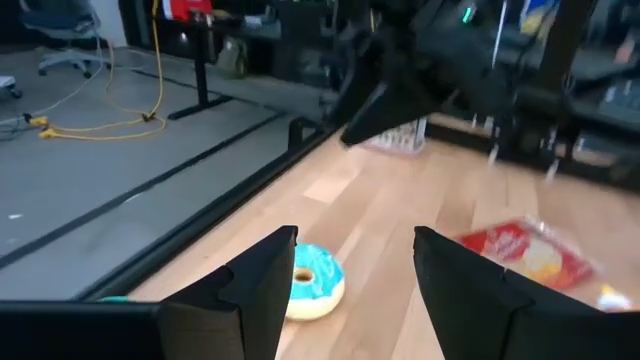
After rotating the frame by 180°, which direction from the blue-iced donut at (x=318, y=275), right or left, would you look to find the red popcorn packet at (x=516, y=243)?
left
Would a small leftward step of the gripper, as seen by the wrist camera, shrink its side-to-side gap to the red popcorn packet at (x=516, y=243)?
no
